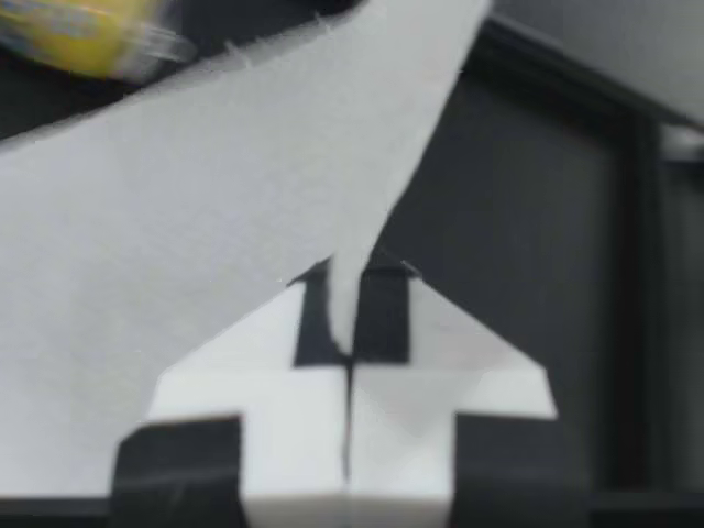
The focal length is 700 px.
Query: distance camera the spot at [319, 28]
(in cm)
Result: 43.8 cm
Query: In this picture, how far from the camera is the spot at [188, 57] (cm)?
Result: 38.0 cm
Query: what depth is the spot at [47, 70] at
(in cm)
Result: 34.1 cm
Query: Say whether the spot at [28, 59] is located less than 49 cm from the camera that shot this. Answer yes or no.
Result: Yes
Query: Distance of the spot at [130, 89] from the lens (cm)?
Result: 35.3 cm
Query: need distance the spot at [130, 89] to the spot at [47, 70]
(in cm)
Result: 3.9 cm
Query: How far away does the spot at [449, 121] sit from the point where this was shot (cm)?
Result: 43.1 cm
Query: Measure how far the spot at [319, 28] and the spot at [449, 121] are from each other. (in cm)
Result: 10.0 cm
